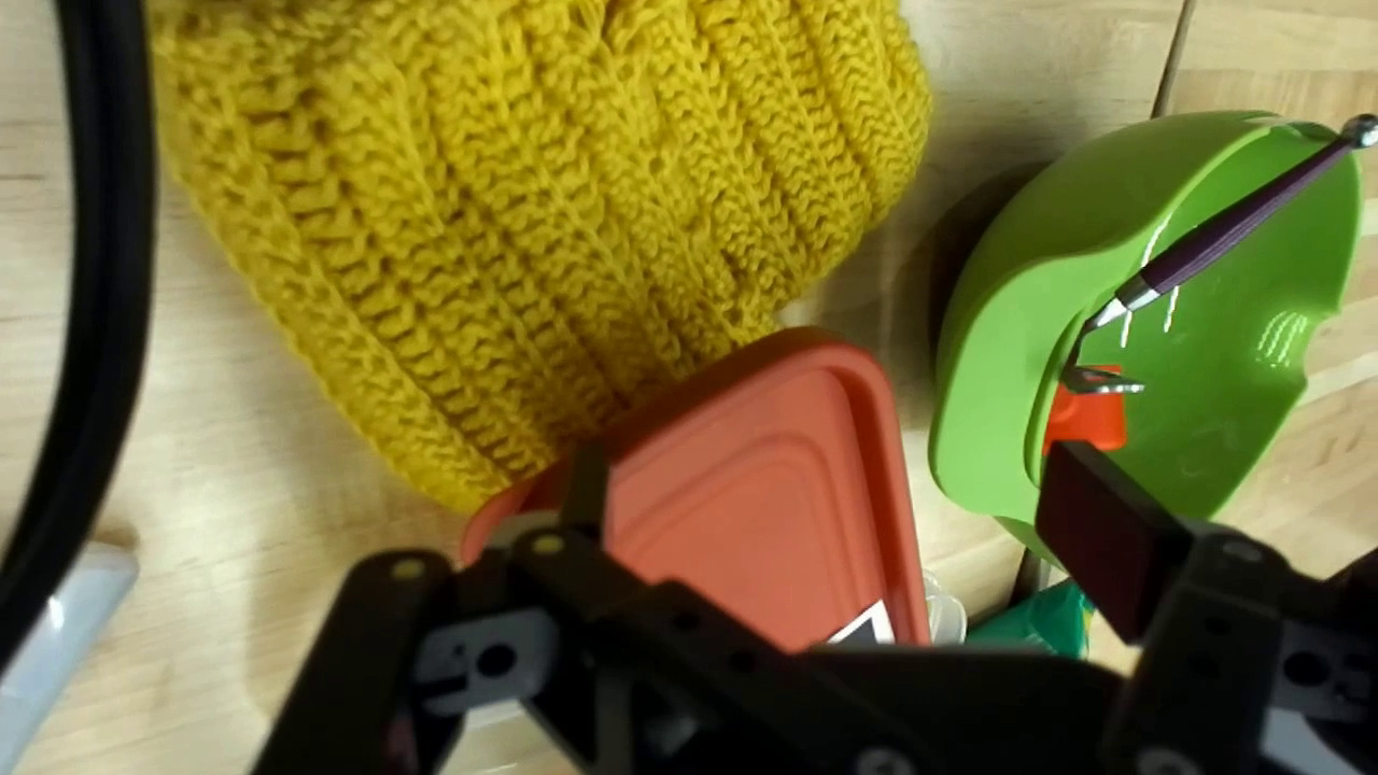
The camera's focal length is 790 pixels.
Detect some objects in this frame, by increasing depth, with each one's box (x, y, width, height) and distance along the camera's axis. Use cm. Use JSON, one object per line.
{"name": "yellow knitted cloth", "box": [151, 0, 778, 510], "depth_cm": 18.6}
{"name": "white plastic object", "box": [0, 544, 138, 230], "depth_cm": 18.7}
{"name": "orange plastic object", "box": [461, 328, 467, 323], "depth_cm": 20.9}
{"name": "orange plastic object", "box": [1042, 365, 85, 90], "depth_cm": 30.2}
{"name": "purple handled utensil", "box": [1082, 114, 296, 221], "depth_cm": 30.9}
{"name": "white plastic object", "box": [924, 572, 44, 74], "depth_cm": 31.8}
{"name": "green plastic bowl", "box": [930, 112, 432, 441], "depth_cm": 37.1}
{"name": "green plastic package", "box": [967, 579, 127, 80], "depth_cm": 45.5}

